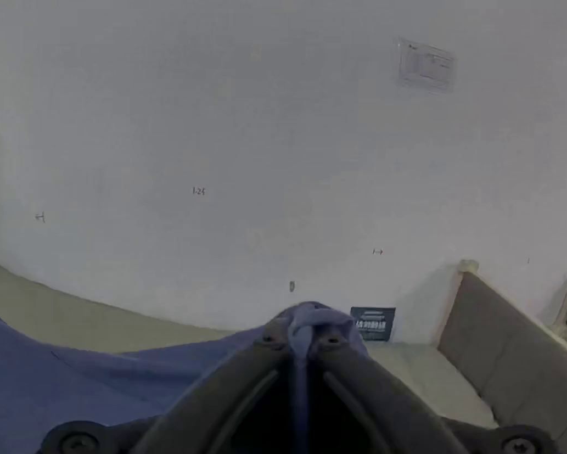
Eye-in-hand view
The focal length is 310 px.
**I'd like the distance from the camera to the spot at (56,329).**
approx. 81 cm

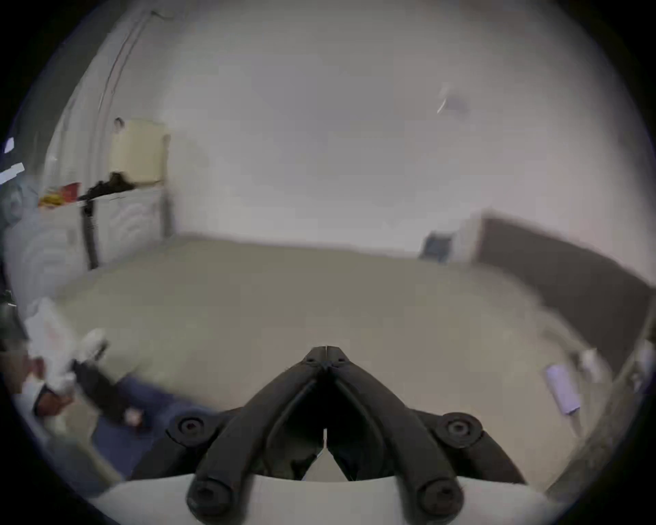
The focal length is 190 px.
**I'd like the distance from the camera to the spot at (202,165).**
approx. 59 cm

